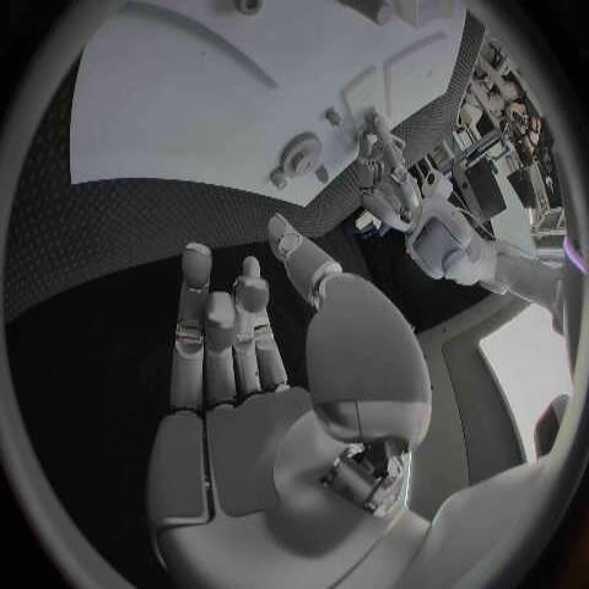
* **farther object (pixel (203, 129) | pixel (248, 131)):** pixel (248, 131)
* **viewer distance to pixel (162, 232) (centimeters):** 17.3
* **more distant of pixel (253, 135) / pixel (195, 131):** pixel (253, 135)
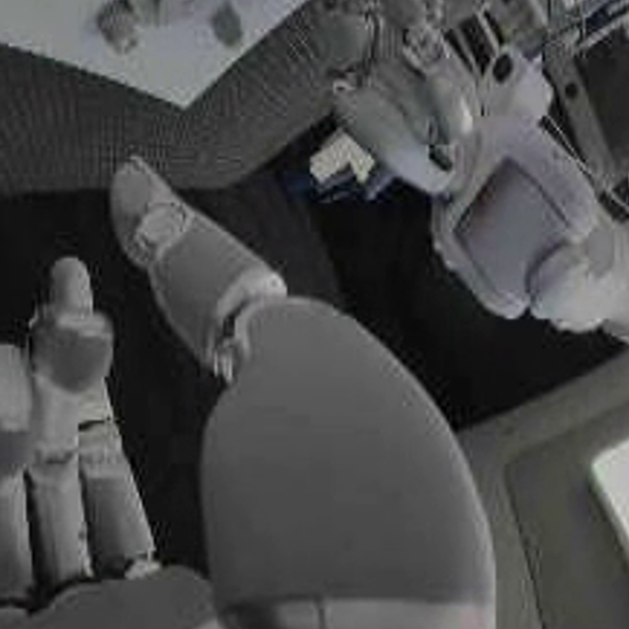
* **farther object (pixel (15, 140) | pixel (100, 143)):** pixel (100, 143)
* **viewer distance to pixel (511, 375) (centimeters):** 304.2
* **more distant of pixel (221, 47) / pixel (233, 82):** pixel (233, 82)
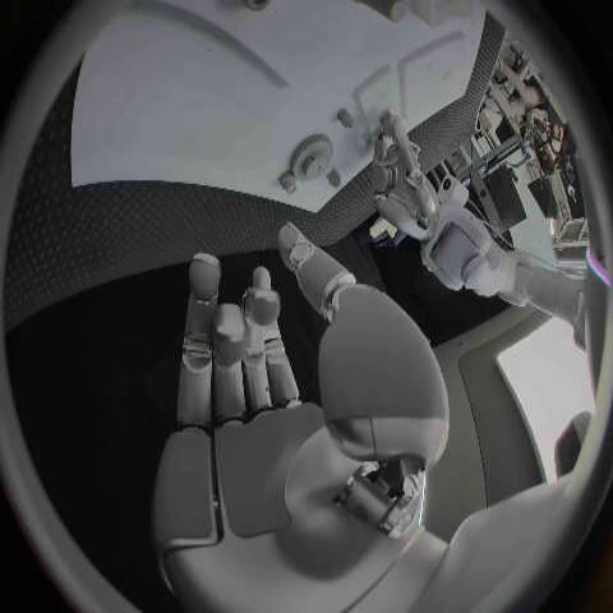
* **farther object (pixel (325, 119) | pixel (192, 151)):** pixel (325, 119)
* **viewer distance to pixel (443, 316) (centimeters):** 231.7
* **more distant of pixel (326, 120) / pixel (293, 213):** pixel (293, 213)
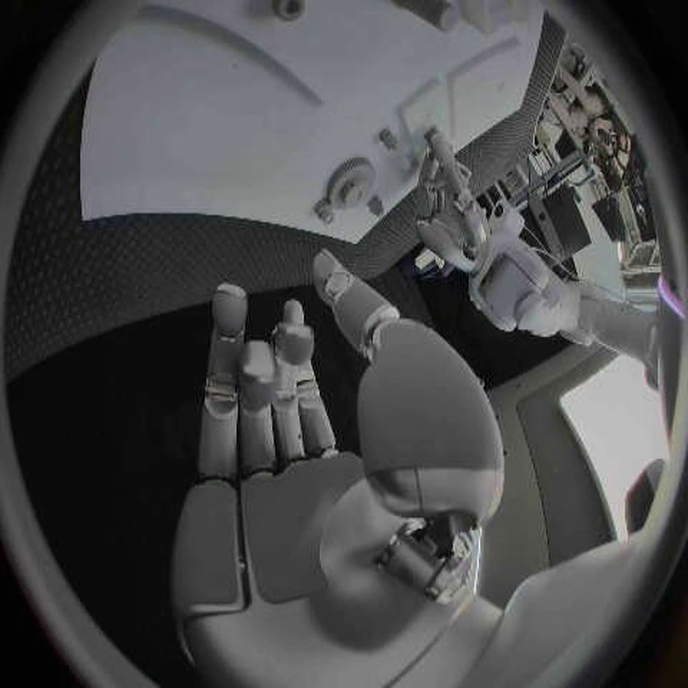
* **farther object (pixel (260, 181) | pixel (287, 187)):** pixel (287, 187)
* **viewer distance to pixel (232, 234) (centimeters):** 17.3
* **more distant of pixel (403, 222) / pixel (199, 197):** pixel (403, 222)
